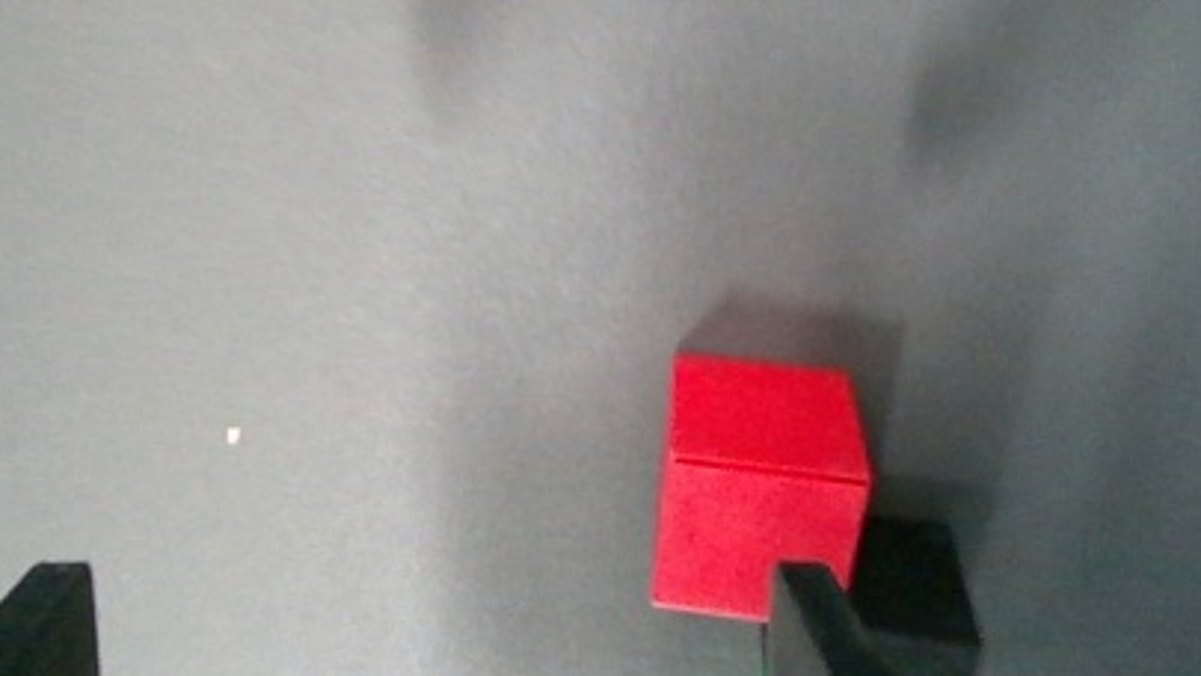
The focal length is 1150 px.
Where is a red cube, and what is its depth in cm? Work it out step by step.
Position in the image: (763, 464)
Edge pixels: (751, 617), (779, 367)
Span in pixels = sqrt((779 - 751)^2 + (617 - 367)^2) = 252 px
Physical span: about 4.6 cm
Depth = focal length * physical span / span in pixels = 1150 * 4.6 / 252 = 21.0 cm
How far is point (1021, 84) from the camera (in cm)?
19.3
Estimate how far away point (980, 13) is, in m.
0.19
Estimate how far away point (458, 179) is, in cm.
22.1
